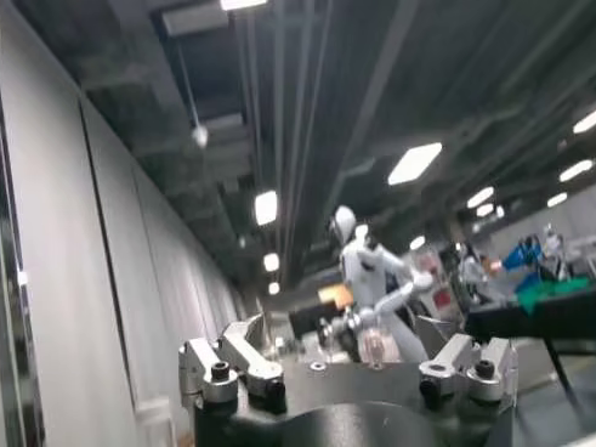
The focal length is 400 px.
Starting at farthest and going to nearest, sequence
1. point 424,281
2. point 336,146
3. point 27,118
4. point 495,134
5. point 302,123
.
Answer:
point 495,134, point 336,146, point 302,123, point 27,118, point 424,281

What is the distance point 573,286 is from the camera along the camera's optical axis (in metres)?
2.352

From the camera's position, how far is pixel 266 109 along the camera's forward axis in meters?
4.607

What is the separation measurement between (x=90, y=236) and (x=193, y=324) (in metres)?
2.606

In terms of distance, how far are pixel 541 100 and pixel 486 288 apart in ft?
10.129

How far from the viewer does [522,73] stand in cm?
549.3

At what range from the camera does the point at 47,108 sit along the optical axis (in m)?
2.794

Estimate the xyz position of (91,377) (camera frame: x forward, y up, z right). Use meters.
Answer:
(2.249, -0.854, -1.146)

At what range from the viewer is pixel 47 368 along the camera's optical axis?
189.2 cm

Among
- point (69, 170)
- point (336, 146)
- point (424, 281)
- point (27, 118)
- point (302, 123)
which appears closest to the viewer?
point (424, 281)

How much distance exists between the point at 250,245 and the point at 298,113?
3.825 meters

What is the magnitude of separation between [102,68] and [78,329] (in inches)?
87.18

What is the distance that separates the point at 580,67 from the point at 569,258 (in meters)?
3.119

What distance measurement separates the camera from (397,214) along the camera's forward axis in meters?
8.109

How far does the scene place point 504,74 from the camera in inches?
212.32

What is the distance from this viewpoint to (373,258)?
2096 millimetres

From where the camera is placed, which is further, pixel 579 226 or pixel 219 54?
pixel 579 226

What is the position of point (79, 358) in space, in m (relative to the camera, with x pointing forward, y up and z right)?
(2.200, -0.735, -1.185)

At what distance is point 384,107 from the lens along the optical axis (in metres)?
5.325

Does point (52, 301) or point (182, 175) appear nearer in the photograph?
point (52, 301)

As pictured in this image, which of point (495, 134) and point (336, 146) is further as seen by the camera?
point (495, 134)

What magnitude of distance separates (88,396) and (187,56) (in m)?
2.824

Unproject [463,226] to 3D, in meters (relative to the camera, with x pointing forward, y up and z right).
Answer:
(7.677, -0.059, 3.231)
